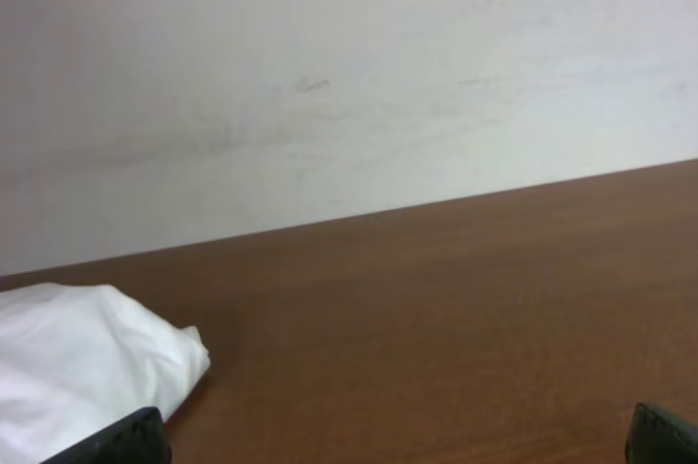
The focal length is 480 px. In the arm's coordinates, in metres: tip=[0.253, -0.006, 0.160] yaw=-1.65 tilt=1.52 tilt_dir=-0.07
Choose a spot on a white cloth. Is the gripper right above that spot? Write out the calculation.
White cloth: pixel (51, 381)
Where the gripper would land: below the picture
Offset right in the picture ~ -0.238 m
Offset up in the picture ~ 0.155 m
Picture right, in the arm's axes = (cos(yaw), sin(yaw)) = (cos(-1.65), sin(-1.65)) = (-0.079, -0.997)
Picture up, in the arm's axes = (-sin(yaw), cos(yaw)) = (0.997, -0.079)
Move = offset right * picture right + offset up * picture up = -0.238 * (-0.079, -0.997) + 0.155 * (0.997, -0.079) = (0.173, 0.225) m
Target = tip + move = (0.253, -0.006) + (0.173, 0.225) = (0.426, 0.219) m
Distance to move = sqrt(0.173**2 + 0.225**2) = 0.284 m
Lined up (within 0.02 m)? 0.284 >= 0.02, so no
